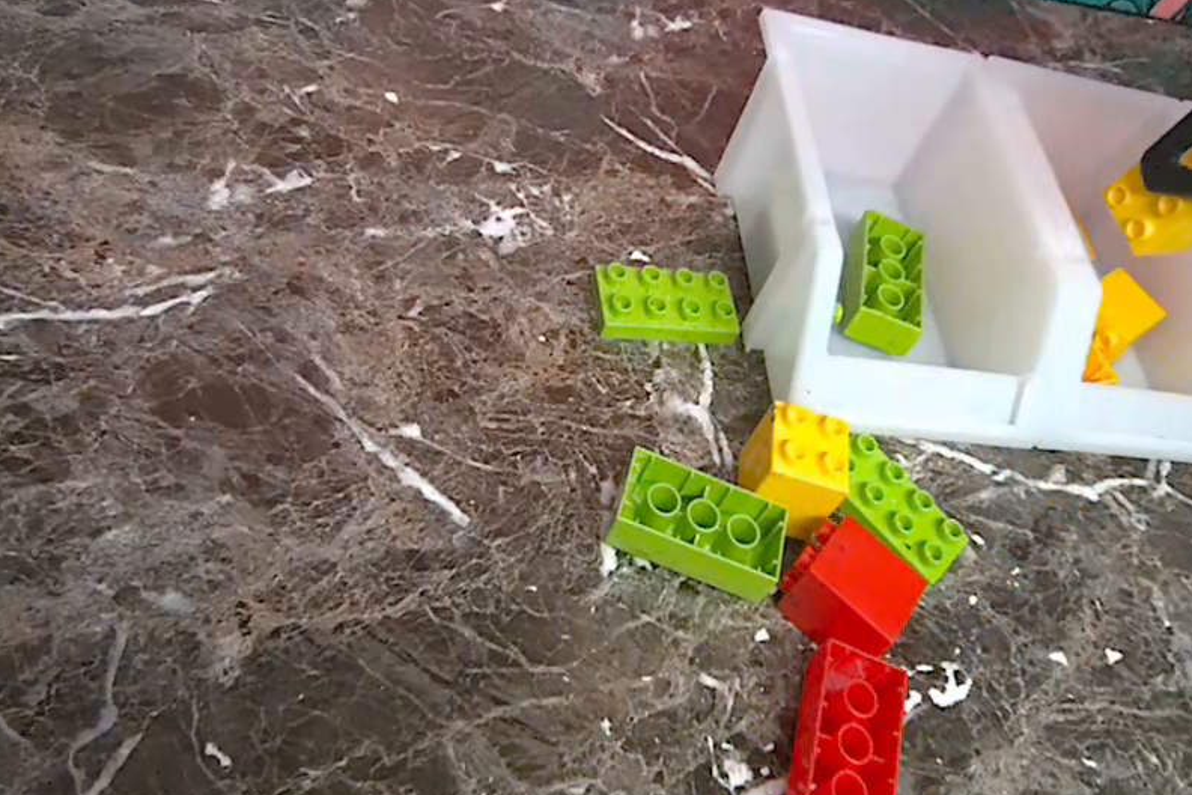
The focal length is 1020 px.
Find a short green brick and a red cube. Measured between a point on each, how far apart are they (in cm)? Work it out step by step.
Short green brick: pixel (667, 301), depth ≈ 44.4 cm
Red cube: pixel (852, 584), depth ≈ 37.2 cm
Difference in the image plane ≈ 12.3 cm
Depth difference = 44.4 − 37.2 = 7.2 cm
Distance = √(difference in the image plane² + depth difference²) = √(12.3² + 7.2²) = 14.3 cm
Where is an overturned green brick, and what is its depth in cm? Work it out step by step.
Location: (702, 524)
Edge pixels: (625, 496), (782, 560)
Apparent size = √((782 − 625)² + (560 − 496)²) = 170 px
True size ≈ 6.5 cm
Depth = focal length × true size ÷ apparent size = 1020 × 6.5 ÷ 170 = 39.0 cm
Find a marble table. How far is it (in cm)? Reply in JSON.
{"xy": [9, 475], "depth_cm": 33.3}
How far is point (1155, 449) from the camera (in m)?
0.46
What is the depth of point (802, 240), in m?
0.41
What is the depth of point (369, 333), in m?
0.40
